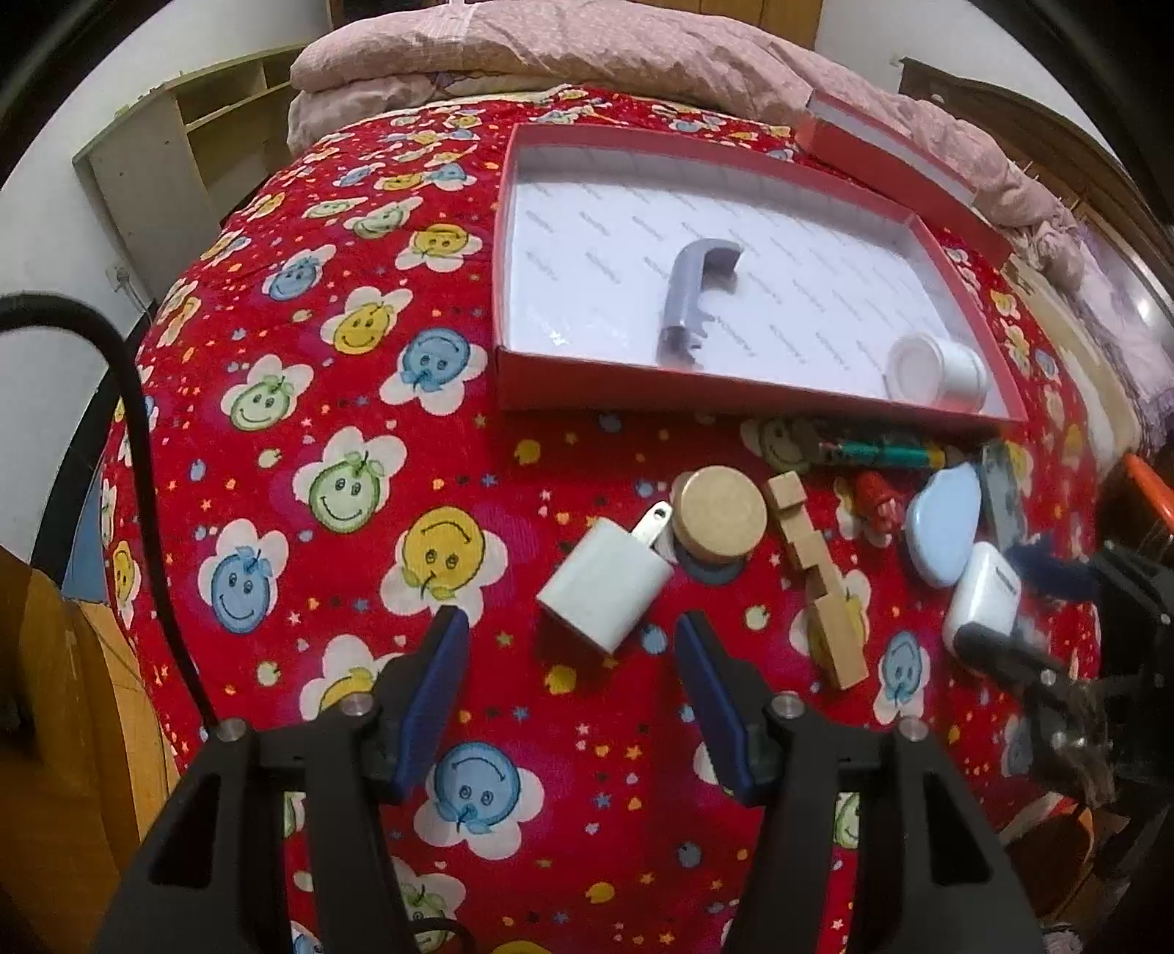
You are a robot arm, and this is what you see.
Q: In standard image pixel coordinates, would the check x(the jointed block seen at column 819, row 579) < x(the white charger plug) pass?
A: No.
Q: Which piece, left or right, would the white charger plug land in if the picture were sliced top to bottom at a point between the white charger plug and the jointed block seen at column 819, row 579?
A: Left.
